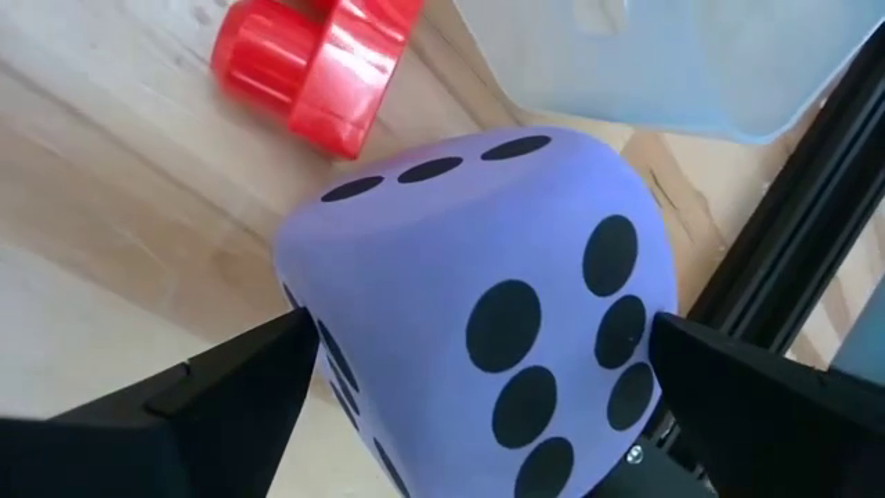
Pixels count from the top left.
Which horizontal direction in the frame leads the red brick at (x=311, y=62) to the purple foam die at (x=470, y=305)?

right

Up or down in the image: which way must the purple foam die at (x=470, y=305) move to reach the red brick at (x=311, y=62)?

up

